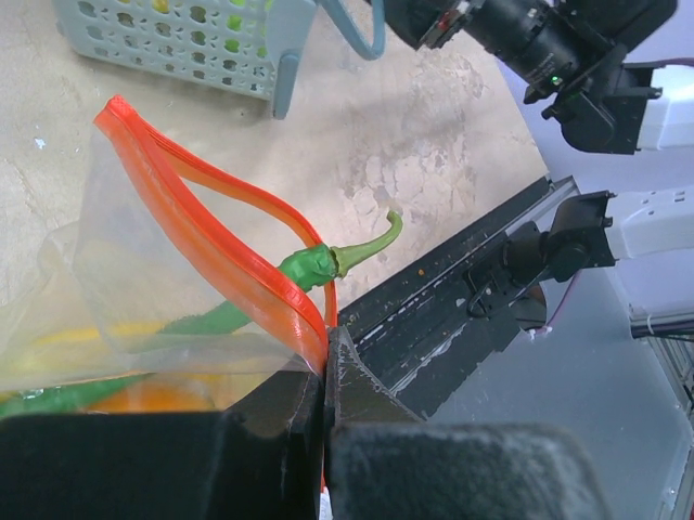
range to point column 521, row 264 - 55 centimeters
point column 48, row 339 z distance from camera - 27 centimeters
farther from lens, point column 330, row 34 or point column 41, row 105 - point column 330, row 34
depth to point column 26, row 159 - 30 centimeters
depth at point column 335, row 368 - 10 centimeters
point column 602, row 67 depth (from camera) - 35 centimeters
